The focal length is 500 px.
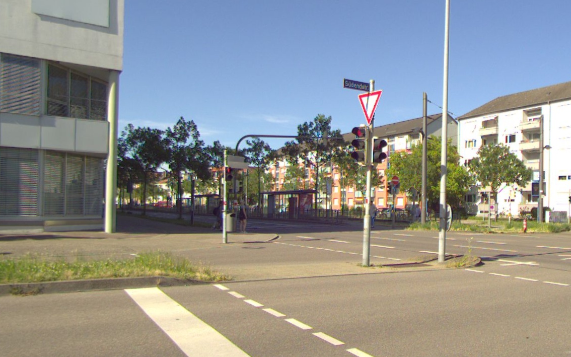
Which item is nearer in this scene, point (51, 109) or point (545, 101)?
point (51, 109)

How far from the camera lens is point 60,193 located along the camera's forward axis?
73.9 ft

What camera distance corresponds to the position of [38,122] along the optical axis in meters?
21.4

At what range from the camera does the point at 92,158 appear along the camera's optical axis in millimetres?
24459

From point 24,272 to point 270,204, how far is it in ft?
140

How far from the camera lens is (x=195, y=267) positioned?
961 cm

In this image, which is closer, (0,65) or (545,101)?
(0,65)

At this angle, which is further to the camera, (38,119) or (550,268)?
(38,119)

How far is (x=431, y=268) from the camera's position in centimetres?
1072

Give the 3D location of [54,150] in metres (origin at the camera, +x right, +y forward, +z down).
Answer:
(-9.63, 22.27, -1.10)

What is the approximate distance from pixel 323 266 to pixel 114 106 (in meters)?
15.2

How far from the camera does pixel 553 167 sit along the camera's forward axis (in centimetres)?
5929

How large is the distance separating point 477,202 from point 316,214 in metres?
37.2

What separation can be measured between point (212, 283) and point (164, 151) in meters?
28.5

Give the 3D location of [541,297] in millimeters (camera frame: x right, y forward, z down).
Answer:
(4030, 7336, 1806)

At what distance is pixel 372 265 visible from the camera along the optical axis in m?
10.8

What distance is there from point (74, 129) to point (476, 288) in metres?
18.6

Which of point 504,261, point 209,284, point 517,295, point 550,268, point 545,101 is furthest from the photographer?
point 545,101

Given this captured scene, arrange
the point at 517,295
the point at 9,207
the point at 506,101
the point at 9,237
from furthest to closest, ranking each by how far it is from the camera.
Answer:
the point at 506,101 → the point at 9,207 → the point at 9,237 → the point at 517,295

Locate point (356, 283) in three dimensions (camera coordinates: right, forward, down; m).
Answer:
(1.27, 8.56, 1.77)

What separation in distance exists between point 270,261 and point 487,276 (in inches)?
192

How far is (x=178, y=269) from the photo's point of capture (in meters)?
8.86

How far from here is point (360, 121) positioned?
1137 cm
